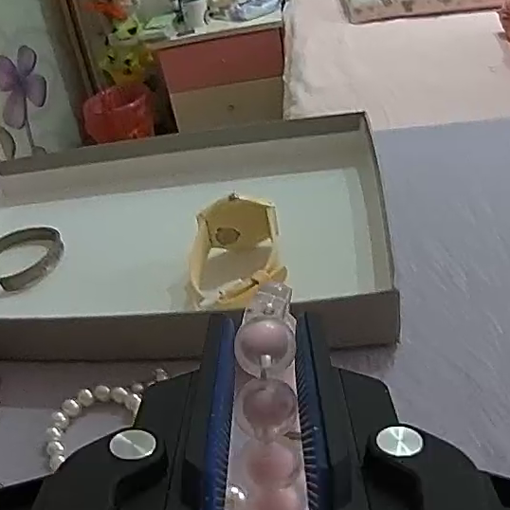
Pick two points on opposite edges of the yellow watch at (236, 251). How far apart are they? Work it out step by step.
Real size ≈ 5.0 cm
Edge pixels: (191, 251), (278, 251)
Size in the image = 278 − 191 = 87 px
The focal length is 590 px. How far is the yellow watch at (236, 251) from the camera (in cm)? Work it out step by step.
Depth = focal length × real size ÷ size in the image = 590 × 5.0 ÷ 87 = 33.9 cm
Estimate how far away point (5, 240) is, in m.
0.415
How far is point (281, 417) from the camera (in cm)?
11.5
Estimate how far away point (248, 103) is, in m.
2.107
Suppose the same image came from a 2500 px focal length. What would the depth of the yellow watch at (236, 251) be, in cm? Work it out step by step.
Depth = focal length × real size ÷ size in the image = 2500 × 5.0 ÷ 87 = 143.7 cm
